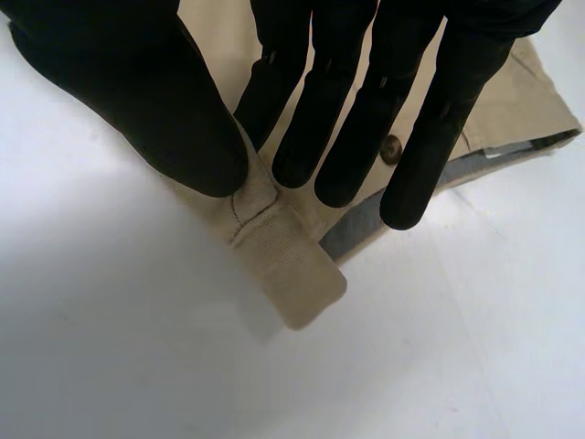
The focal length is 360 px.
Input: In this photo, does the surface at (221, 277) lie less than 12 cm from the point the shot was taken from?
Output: No
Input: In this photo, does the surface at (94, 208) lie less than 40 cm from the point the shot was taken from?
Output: Yes
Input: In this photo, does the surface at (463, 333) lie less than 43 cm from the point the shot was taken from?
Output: Yes
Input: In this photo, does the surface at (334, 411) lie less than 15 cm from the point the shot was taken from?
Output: No
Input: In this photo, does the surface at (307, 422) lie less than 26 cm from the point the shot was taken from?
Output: Yes
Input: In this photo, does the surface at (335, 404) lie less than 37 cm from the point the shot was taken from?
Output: Yes
